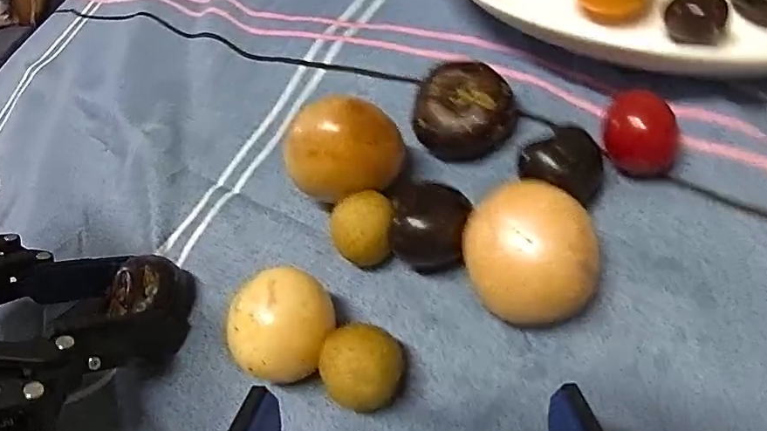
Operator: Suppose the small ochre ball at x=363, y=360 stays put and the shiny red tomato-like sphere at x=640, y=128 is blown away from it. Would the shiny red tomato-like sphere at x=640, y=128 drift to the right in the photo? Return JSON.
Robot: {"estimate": "yes"}
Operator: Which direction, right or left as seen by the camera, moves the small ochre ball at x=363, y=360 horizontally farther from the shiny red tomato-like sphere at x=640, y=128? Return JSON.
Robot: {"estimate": "left"}
